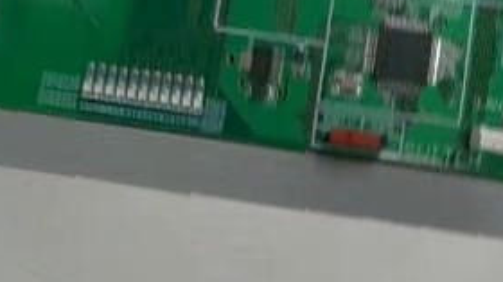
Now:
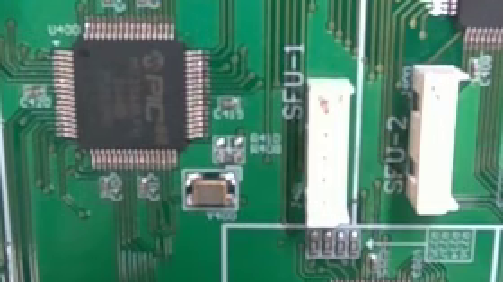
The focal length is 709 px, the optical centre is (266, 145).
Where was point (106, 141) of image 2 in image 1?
out of view
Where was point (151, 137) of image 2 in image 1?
out of view
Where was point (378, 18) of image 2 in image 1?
out of view
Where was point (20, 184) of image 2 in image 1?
out of view
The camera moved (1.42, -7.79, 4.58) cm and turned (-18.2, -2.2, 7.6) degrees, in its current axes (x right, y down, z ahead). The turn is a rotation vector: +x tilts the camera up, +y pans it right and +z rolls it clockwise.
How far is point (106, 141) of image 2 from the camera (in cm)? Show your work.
In image 1: out of view, so can't triangulate
Estimated depth ≈ 6.3 cm
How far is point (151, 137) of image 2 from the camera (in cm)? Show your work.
In image 1: out of view, so can't triangulate
Estimated depth ≈ 6.3 cm
